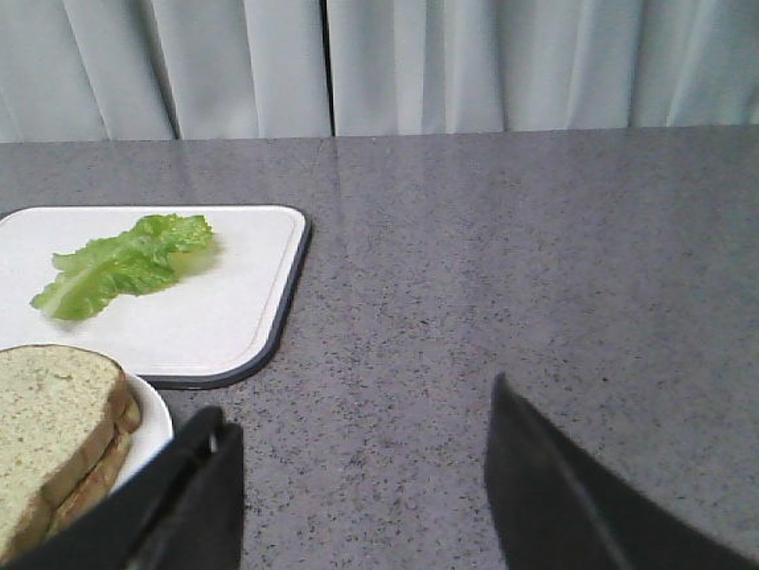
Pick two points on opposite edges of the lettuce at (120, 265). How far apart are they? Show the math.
Actual size ≈ 14.8 cm
Endpoints: (30, 302), (210, 229)
Size in the image = √((210 − 30)² + (302 − 229)²) = 194 px
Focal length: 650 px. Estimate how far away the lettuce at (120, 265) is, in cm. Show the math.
Distance from the camera = focal length × actual size / size in the image = 650 × 14.8 / 194 = 49.6 cm
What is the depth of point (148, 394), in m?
0.40
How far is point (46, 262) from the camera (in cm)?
57.1
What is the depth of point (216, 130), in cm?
80.2
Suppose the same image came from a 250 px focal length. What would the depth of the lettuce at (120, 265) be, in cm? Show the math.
Distance from the camera = focal length × actual size / size in the image = 250 × 14.8 / 194 = 19.1 cm
